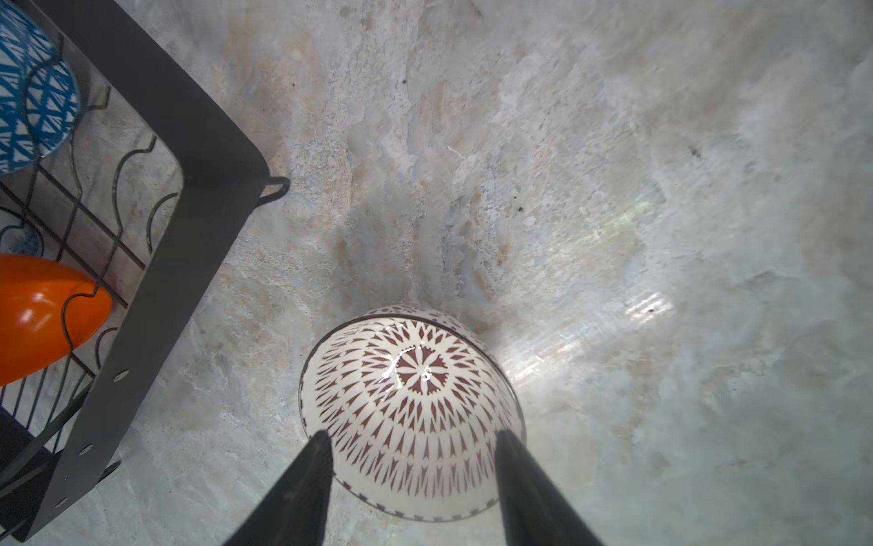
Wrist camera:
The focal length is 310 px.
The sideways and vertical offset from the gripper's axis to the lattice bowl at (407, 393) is 0.2 centimeters left and 6.7 centimeters down.
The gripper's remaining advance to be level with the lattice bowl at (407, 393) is 8.4 centimeters.
